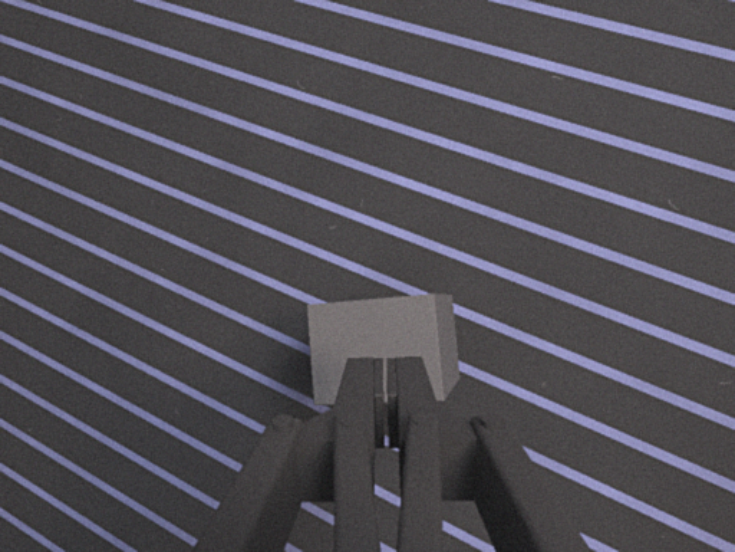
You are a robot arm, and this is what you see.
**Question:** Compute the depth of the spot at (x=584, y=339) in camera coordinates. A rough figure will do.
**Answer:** 10 inches

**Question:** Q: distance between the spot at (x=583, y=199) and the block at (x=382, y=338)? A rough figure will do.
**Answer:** 5 inches

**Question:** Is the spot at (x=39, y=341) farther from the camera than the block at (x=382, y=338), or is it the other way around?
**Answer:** The spot at (x=39, y=341)

